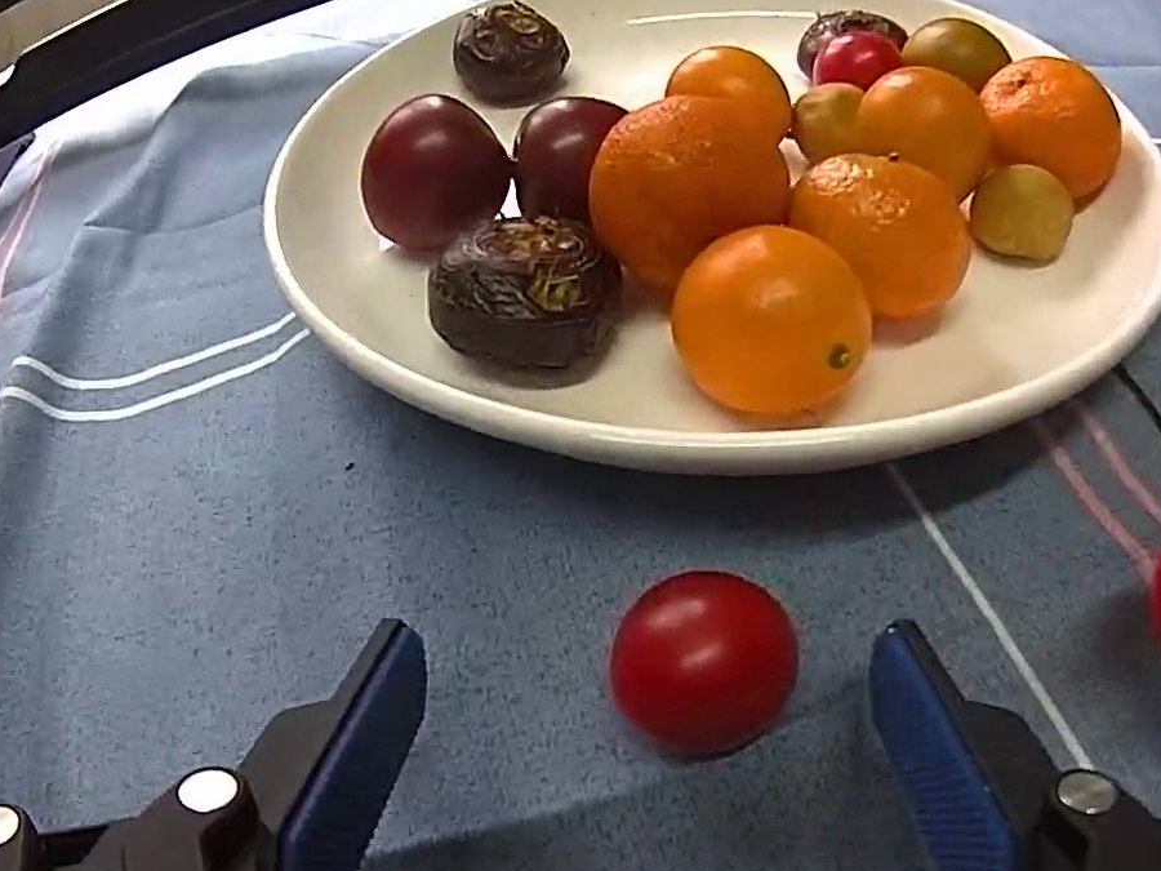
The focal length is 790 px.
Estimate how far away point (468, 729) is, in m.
0.132
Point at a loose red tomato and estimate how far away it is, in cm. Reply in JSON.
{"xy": [704, 663], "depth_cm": 11.5}
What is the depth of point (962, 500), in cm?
15.8
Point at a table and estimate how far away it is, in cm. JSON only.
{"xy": [139, 565], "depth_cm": 15.5}
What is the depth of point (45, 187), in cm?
28.3
